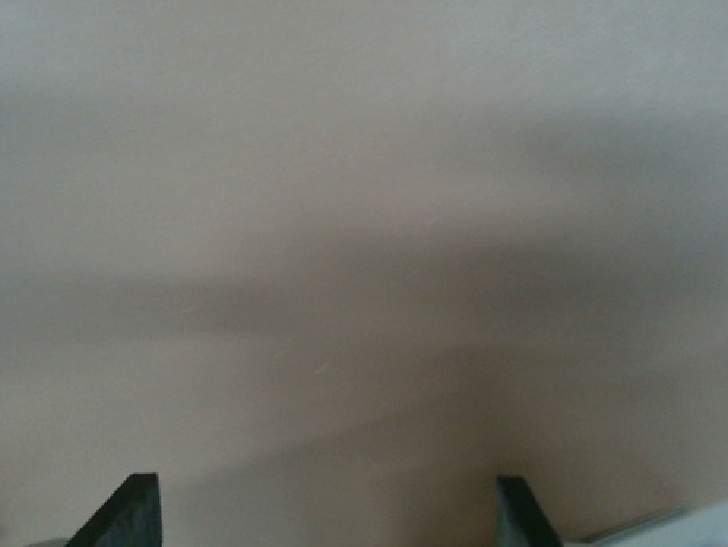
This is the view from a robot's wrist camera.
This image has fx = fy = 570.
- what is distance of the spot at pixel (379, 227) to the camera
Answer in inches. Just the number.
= 12.4
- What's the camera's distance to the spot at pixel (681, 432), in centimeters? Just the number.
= 38.6
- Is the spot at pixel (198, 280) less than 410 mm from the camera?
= yes
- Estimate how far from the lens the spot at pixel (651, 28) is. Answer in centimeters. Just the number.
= 29.6
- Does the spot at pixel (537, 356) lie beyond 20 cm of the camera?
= yes
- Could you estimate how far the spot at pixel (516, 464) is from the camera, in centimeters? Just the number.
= 37.9
